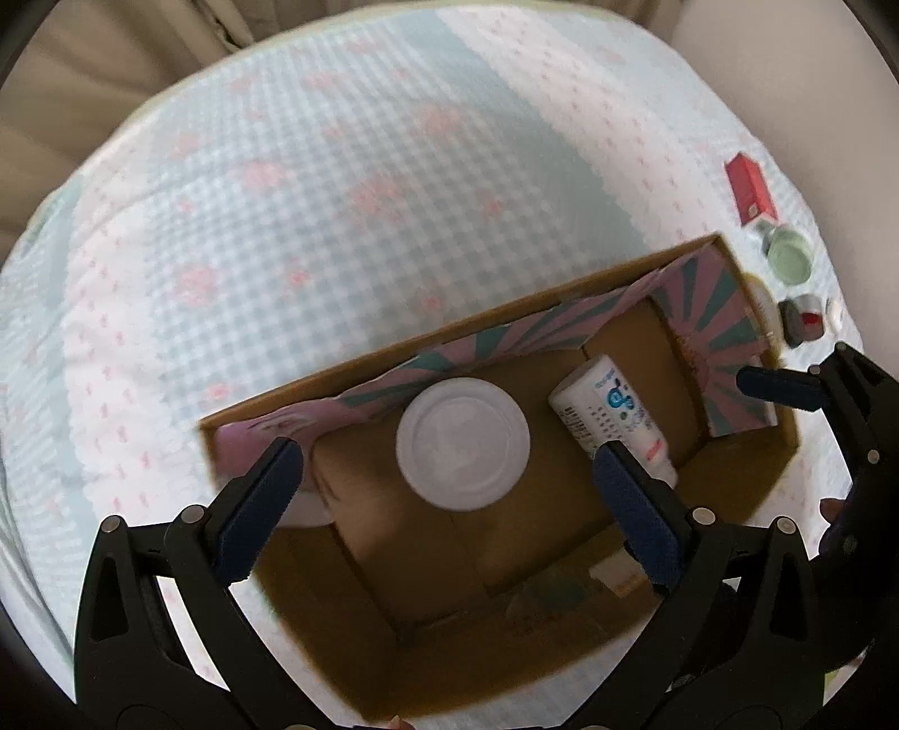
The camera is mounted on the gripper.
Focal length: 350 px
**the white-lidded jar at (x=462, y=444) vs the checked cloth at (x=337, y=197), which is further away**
checked cloth

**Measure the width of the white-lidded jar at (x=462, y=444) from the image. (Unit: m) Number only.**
0.063

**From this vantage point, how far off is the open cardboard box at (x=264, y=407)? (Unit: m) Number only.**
0.118

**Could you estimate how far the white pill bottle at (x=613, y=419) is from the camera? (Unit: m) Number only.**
0.173

